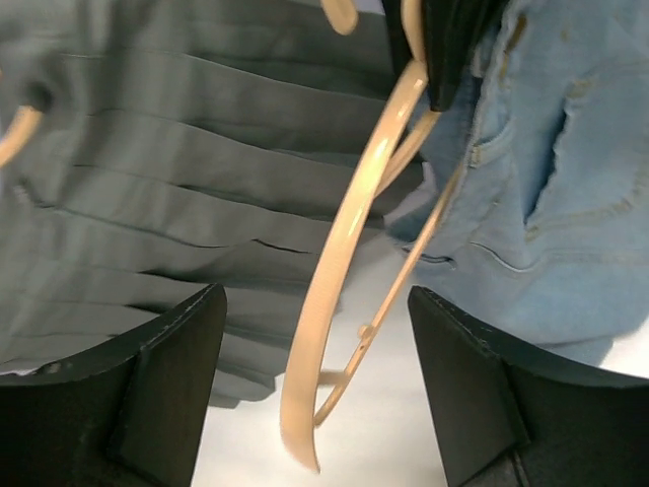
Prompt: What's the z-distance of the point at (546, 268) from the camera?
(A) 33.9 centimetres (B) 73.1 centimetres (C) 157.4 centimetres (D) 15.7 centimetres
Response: (A)

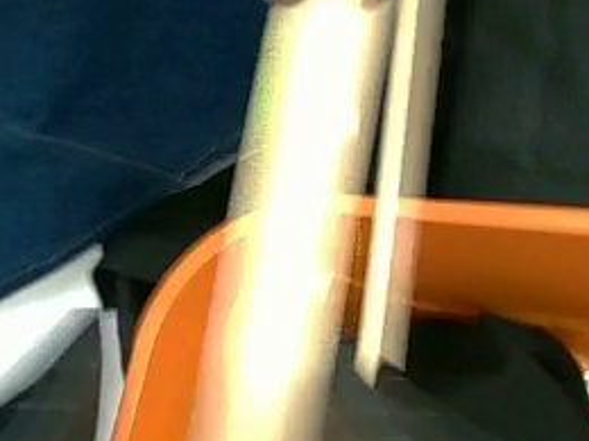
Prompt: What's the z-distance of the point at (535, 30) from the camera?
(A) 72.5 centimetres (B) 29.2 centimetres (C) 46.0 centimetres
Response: (C)

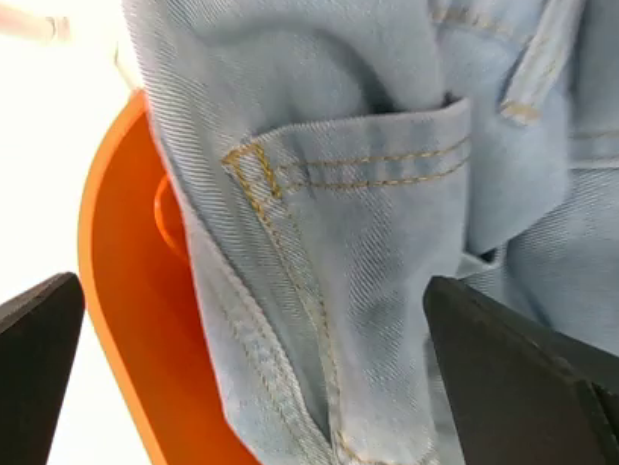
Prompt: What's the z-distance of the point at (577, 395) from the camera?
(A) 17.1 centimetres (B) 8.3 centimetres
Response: (B)

